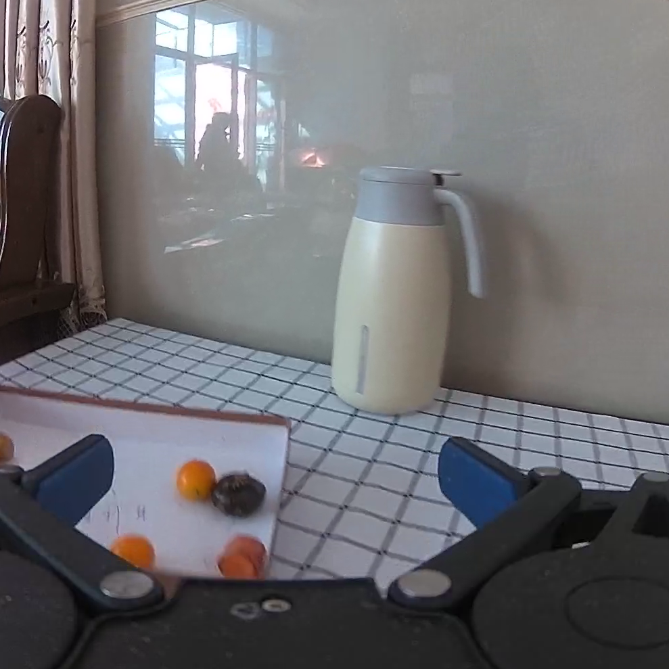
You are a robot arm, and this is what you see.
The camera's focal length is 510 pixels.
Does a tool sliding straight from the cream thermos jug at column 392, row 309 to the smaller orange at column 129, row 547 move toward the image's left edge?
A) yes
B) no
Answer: A
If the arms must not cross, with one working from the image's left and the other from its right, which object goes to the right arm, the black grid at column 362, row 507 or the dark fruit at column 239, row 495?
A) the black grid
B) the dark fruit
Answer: A
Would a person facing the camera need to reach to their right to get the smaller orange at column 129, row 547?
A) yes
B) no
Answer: A
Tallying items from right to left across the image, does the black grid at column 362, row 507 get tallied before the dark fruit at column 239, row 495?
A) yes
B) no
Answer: A
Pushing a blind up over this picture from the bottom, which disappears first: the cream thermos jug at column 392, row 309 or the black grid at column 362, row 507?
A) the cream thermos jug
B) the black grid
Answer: B
